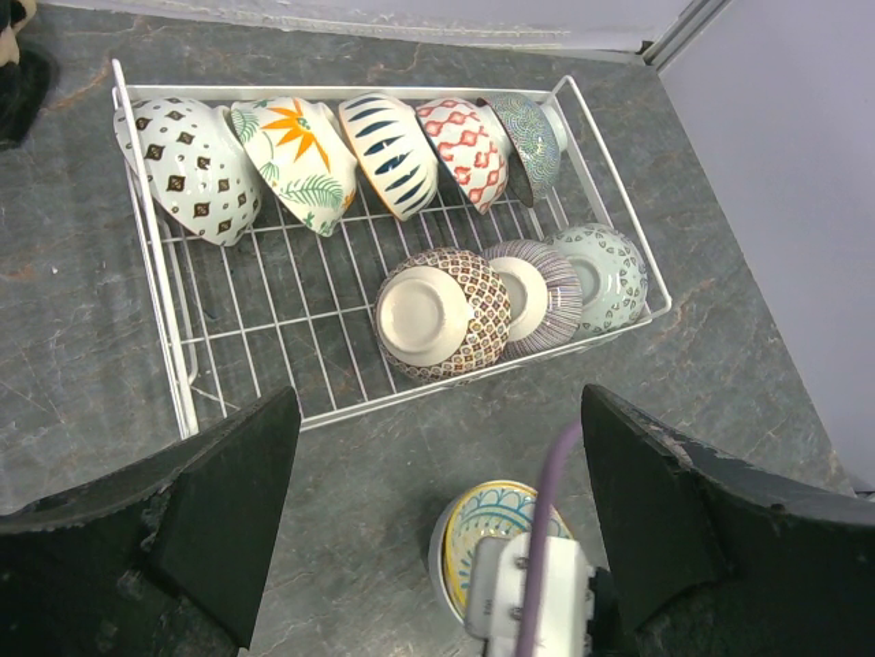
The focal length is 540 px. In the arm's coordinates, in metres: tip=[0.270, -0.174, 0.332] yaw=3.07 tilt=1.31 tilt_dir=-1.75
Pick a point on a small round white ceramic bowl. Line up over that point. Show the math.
Small round white ceramic bowl: at (609, 266)
Going straight down, the gripper lands at: (286, 503)
Offset right in the image: about 0.232 m
Offset up in the image: about 0.191 m
Image right, in the arm's axes = (cos(yaw), sin(yaw)) = (cos(3.07), sin(3.07)) = (-0.997, 0.072)
Image up, in the arm's axes = (-sin(yaw), cos(yaw)) = (-0.072, -0.997)
Move = offset right * image right + offset up * image up = 0.232 * (-0.997, 0.072) + 0.191 * (-0.072, -0.997) = (-0.245, -0.174) m
Goal = tip + move = (0.270, -0.174) + (-0.245, -0.174) = (0.025, -0.348) m
Length of the move = sqrt((-0.245)^2 + (-0.174)^2) = 0.301 m
Lined up before the move (within 0.02 m)? 0.301 >= 0.02, so no
